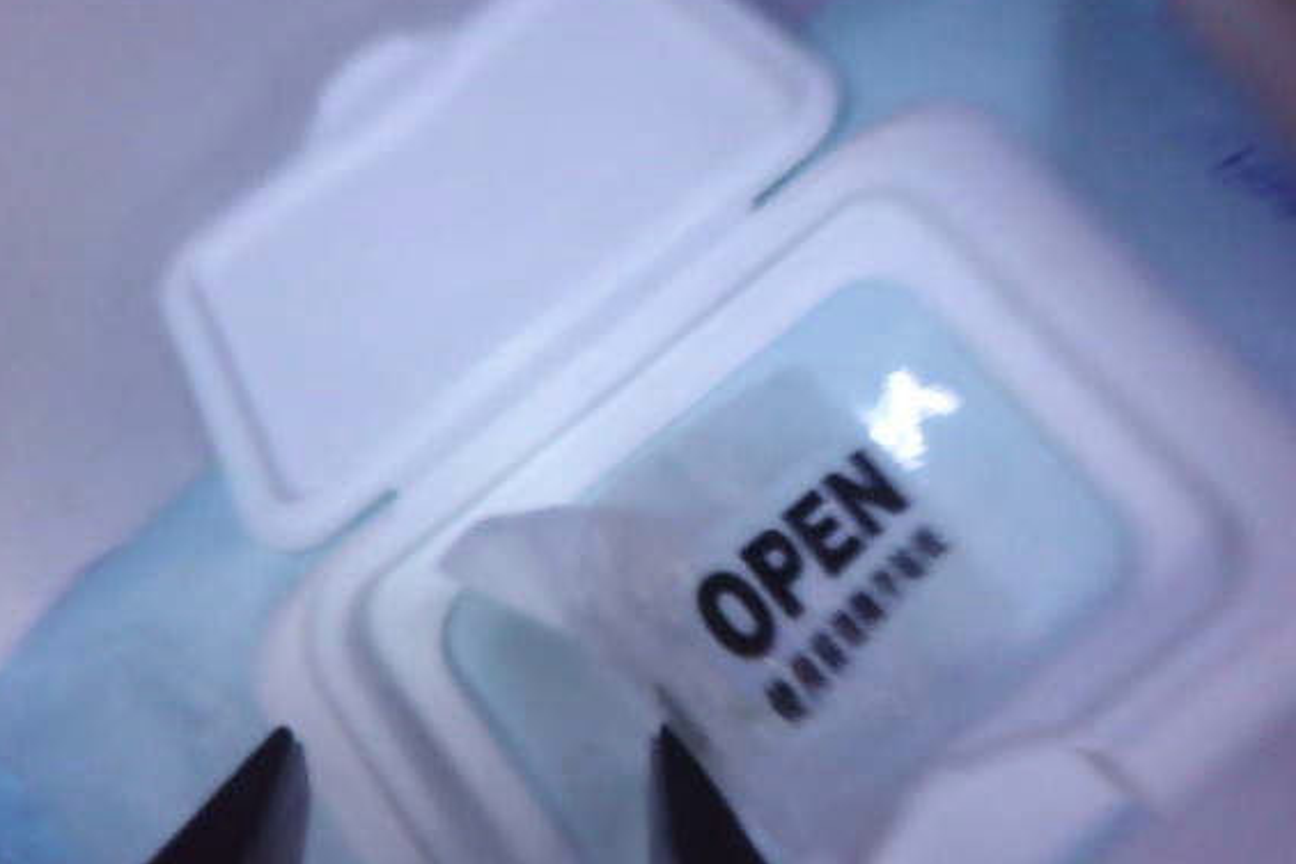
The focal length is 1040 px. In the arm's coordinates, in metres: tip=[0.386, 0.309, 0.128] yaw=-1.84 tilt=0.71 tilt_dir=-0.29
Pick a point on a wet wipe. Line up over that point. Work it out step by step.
Wet wipe: pixel (586, 576)
Going straight down, the gripper lands at: (502, 671)
Error right in the image ≈ 0.011 m
Error up in the image ≈ 0.011 m
Image right, in the arm's axes = (cos(yaw), sin(yaw)) = (cos(-1.84), sin(-1.84)) = (-0.266, -0.964)
Image up, in the arm's axes = (-sin(yaw), cos(yaw)) = (0.964, -0.266)
Move = error right * image right + error up * image up = 0.011 * (-0.266, -0.964) + 0.011 * (0.964, -0.266) = (0.008, -0.014) m
New position = tip + move = (0.386, 0.309) + (0.008, -0.014) = (0.394, 0.295) m
Distance to move = sqrt(0.008^2 + (-0.014)^2) = 0.016 m
Lined up before moving (within 0.02 m)? 0.016 < 0.02, so yes
